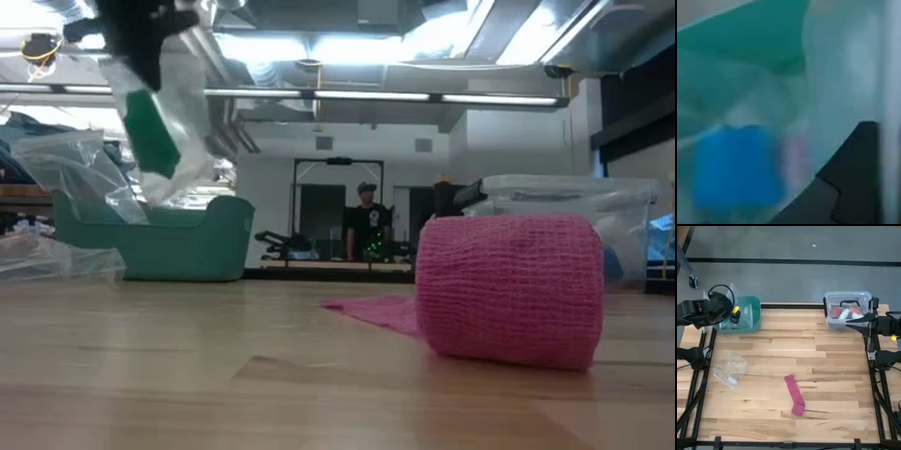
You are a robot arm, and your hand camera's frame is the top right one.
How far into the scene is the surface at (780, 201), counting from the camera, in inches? 15.0 inches
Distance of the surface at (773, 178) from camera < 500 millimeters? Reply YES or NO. YES
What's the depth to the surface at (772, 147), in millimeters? 402 millimeters
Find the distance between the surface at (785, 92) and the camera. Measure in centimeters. 44.3 centimeters
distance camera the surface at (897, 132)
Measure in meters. 0.094 meters
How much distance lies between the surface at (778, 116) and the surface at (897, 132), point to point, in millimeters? 339 millimeters
